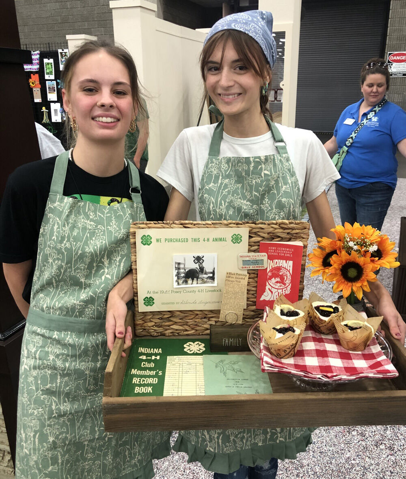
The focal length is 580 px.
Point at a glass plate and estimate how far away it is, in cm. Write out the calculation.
Location: (306, 381)
Edges: (250, 348), (390, 360)
Apparent span = √((390 − 250)² + (360 − 348)²) = 141 px
Real span ≈ 30.9 cm
Distance = focal length × real span ÷ apparent span = 580 × 30.9 ÷ 141 = 127.1 cm
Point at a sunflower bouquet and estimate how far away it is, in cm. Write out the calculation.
Location: (352, 258)
Edges: (310, 274), (393, 243)
Apparent span = √((393 − 310)² + (274 − 243)²) = 89 px
Real span ≈ 19.4 cm
Distance = focal length × real span ÷ apparent span = 580 × 19.4 ÷ 89 = 126.4 cm
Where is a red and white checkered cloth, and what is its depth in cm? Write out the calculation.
Location: (329, 359)
Edges: (261, 355), (392, 364)
Apparent span = √((392 − 261)² + (364 − 355)²) = 131 px
Real span ≈ 27.5 cm
Distance = focal length × real span ÷ apparent span = 580 × 27.5 ÷ 131 = 121.8 cm
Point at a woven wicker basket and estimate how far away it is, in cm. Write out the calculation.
Location: (213, 316)
Edges: (135, 323), (307, 222)
Apparent span = √((307 − 135)² + (323 − 222)²) = 199 px
Real span ≈ 47.6 cm
Distance = focal length × real span ÷ apparent span = 580 × 47.6 ÷ 199 = 138.7 cm
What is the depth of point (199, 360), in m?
1.313
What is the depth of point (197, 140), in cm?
150.4
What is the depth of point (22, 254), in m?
1.448
